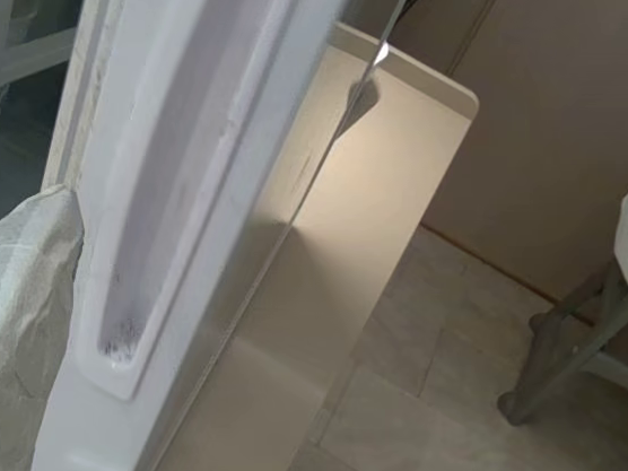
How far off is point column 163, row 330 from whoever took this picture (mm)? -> Approximately 190 mm.
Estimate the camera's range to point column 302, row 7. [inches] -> Approximately 5.7 in.
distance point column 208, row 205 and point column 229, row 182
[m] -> Approximately 0.008 m.
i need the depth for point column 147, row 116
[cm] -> Approximately 15.7 cm.
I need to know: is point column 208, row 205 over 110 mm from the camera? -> Yes.
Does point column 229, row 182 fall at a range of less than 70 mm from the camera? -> No.
